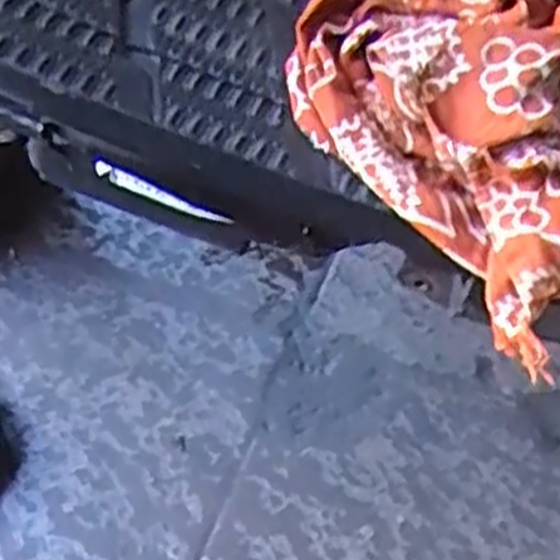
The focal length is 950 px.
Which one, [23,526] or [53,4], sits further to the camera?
[23,526]

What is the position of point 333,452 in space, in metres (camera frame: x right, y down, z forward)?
(0.035, 0.113, 0.623)

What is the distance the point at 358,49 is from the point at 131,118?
10.2 cm

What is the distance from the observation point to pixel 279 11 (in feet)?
1.397

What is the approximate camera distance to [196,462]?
2.041ft

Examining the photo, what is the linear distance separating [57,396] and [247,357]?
13.6 centimetres

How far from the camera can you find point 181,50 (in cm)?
40.0

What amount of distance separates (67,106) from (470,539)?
1.210 ft

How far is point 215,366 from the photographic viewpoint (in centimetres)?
66.9

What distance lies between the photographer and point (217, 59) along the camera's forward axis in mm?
404

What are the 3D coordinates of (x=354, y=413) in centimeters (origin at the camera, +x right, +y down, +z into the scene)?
(5.1, 9.1, 64.9)

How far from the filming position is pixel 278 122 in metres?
0.396

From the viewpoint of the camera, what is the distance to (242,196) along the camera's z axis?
15.74 inches

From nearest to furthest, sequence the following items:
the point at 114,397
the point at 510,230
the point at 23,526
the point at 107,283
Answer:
the point at 510,230 < the point at 23,526 < the point at 114,397 < the point at 107,283

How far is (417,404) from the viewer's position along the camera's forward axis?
0.650m

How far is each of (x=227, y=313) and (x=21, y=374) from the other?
0.503ft

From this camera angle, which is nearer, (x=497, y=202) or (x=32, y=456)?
(x=497, y=202)

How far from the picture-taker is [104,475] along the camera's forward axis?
2.013 feet

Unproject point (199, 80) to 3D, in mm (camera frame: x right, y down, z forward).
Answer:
(-34, -83, 398)

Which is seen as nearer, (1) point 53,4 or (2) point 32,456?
(1) point 53,4

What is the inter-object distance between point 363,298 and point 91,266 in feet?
0.691

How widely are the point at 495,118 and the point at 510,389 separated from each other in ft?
1.099

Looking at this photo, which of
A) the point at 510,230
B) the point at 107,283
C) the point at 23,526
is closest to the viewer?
the point at 510,230
